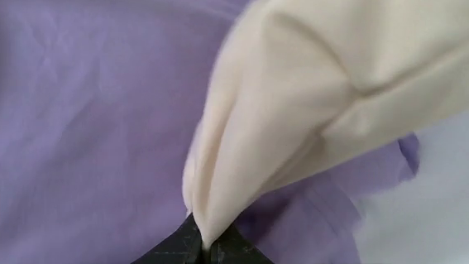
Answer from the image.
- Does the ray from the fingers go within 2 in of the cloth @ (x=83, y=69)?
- No
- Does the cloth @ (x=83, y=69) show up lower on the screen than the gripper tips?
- No
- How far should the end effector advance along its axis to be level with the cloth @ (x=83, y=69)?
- Around 93 mm
